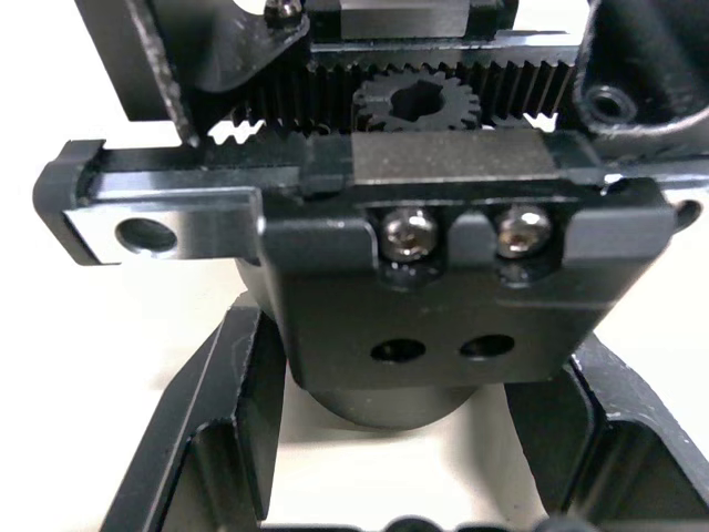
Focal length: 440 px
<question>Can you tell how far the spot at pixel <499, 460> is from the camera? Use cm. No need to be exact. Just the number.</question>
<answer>9</answer>
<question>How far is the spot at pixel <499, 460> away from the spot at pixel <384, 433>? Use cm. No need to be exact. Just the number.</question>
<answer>2</answer>
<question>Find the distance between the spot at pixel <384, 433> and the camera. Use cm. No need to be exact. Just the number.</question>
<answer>9</answer>
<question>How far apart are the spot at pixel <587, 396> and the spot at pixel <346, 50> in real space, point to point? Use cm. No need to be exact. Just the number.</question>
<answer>6</answer>
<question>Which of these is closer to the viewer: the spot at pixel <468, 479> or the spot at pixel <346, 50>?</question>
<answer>spot at pixel <346, 50></answer>
